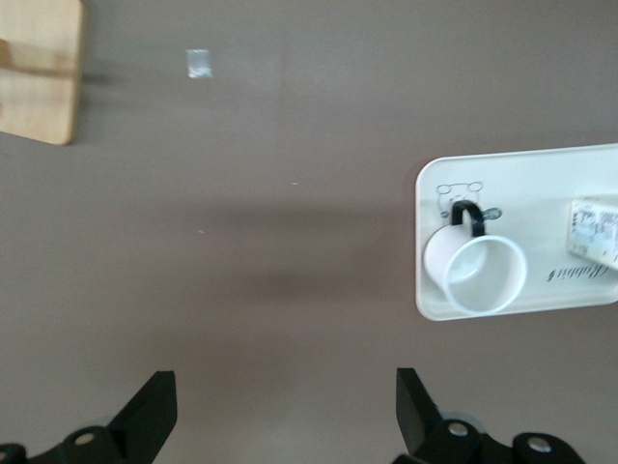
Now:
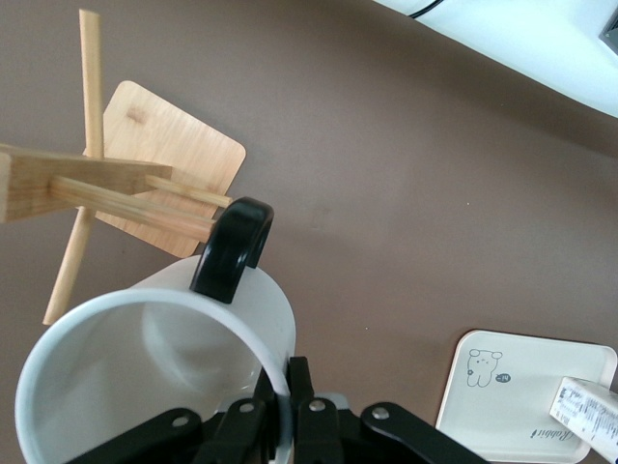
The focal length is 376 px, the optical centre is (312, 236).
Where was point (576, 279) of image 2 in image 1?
[568, 63]
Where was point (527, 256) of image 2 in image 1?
[485, 47]
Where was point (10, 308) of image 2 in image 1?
out of view
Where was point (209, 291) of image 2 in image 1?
moved
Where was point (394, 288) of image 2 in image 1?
[314, 128]
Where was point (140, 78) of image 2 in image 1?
out of view
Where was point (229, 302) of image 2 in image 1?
moved
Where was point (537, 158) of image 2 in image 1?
out of view
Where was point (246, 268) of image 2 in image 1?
moved
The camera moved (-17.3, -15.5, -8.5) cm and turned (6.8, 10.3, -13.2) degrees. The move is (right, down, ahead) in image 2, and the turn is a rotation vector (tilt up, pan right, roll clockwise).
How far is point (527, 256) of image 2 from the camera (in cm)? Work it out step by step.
Match in image 1: (485, 47)
Lens distortion: small
Corrected for the turn = (485, 47) rotated by (-6.8, -10.3, 13.2) degrees = (432, 142)
Disparity in y = 142 - 256 = -114 px
Pixels from centre = 142 - 236 = -94 px
Depth = (focal length × move down - pixels from centre × move ahead) / disparity = (376 × (-15.5) - (-94) × (-8.5)) / (-114) = (-5828 - 799) / (-114) = -6627 / (-114) = 58.1 cm
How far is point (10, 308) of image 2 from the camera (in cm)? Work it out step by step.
Match in image 1: out of view, so can't triangulate
Depth ≈ 44.6 cm
